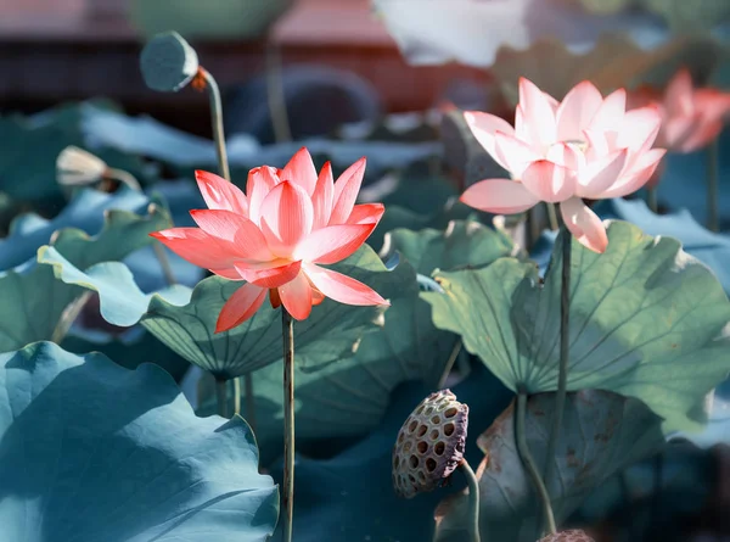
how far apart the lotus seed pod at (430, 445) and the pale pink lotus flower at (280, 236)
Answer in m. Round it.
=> 0.2 m
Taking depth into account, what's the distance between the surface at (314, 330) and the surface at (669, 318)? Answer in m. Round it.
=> 0.4 m
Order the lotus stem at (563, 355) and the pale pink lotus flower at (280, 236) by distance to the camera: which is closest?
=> The pale pink lotus flower
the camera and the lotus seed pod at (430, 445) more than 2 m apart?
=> Nope
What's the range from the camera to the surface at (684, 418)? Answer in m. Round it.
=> 1.4 m
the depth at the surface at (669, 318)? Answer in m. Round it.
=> 1.4 m
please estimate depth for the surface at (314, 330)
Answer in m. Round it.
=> 1.4 m
